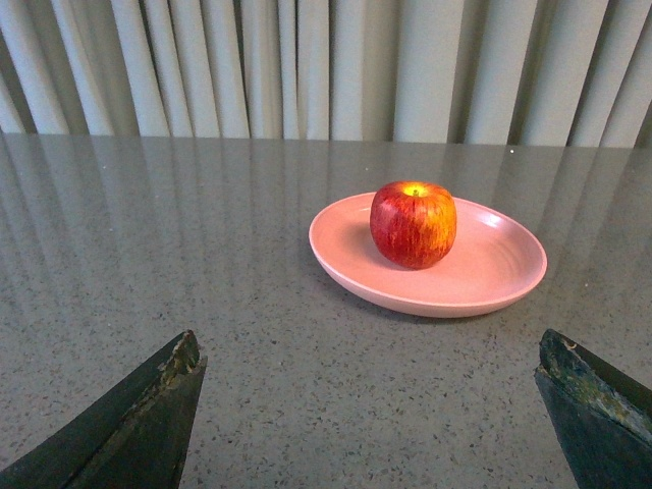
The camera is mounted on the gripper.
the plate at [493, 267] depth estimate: 13.5 inches
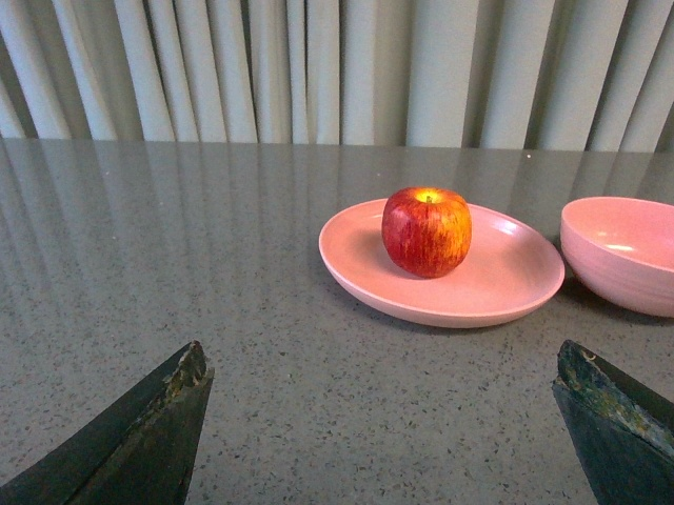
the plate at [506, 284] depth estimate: 13.1 inches
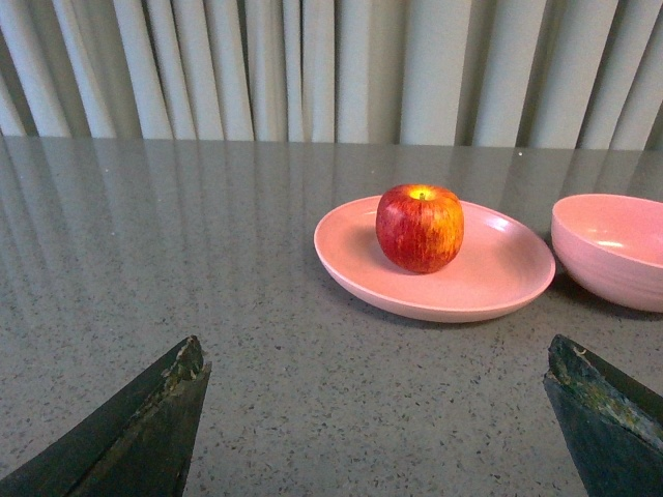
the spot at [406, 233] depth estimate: 12.4 inches
